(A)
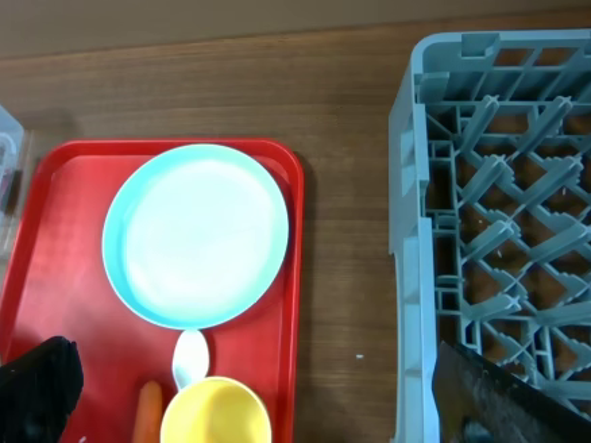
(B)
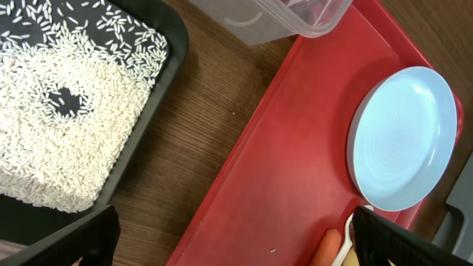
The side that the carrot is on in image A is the left.
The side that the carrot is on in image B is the right.
